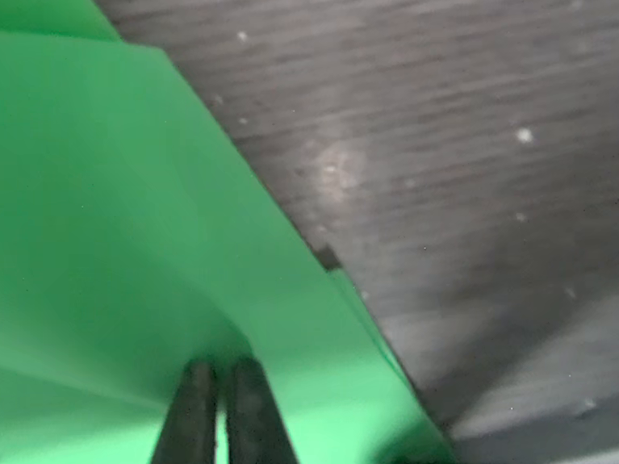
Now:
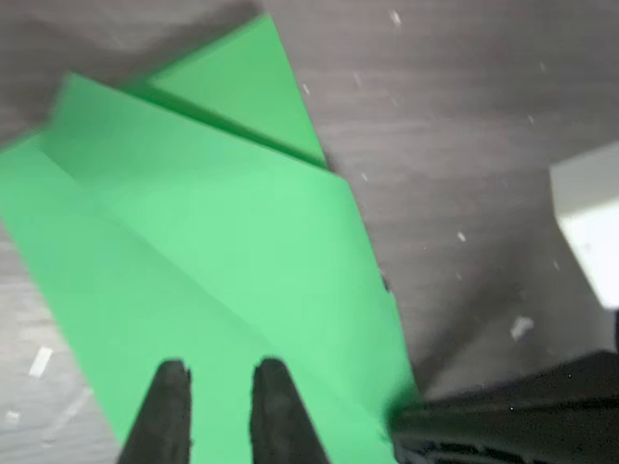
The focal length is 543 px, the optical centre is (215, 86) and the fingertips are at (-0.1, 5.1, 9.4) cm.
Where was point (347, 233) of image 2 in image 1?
[185, 162]
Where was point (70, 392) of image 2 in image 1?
out of view
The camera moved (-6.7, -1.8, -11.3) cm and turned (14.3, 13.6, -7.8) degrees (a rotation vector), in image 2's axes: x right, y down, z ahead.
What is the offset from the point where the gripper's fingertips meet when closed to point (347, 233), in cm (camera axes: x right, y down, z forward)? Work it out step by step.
Match in image 1: (185, 162)
Lens distortion: small
Corrected for the turn = (185, 162) rotated by (-14.3, -13.6, 7.8) degrees = (23, 301)
Disparity in x = 23 − 347 = -324 px
Pixels from centre = 23 − 215 = -192 px
Depth = (focal length × move right − pixels from centre × move ahead) ÷ disparity = (543 × (-6.7) − (-192) × (-11.3)) ÷ (-324) = (-3638.1 − 2169.6) ÷ (-324) = -5807.7 ÷ (-324) = 17.9 cm
Right of the camera ≈ 4.3 cm
Down from the camera ≈ 4.5 cm
Offset = (right, down, depth) − fingertips = (4.3, 4.5, 17.9) − (-0.1, 5.1, 9.4) = (4.4, -0.6, 8.5) cm
Would closing now pinch that exact spot? no
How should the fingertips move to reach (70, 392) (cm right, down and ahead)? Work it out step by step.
Match in image 1: out of view, so can't triangulate
Depth ≈ 16.8 cm
Right of the camera ≈ -4.5 cm
Down from the camera ≈ 8.9 cm
Offset = (right, down, depth) − fingertips = (-4.5, 8.9, 16.8) − (-0.1, 5.1, 9.4) = (-4.4, 3.8, 7.4) cm
Would closing now pinch that exact spot? no
